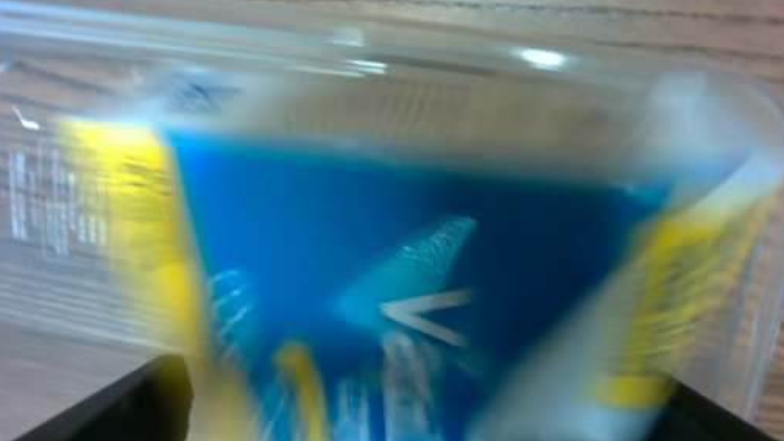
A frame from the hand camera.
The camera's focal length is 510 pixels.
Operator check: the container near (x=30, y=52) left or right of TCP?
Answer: Left.
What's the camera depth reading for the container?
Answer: 7.4 in.
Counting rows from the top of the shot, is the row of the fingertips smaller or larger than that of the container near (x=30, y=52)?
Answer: Larger.
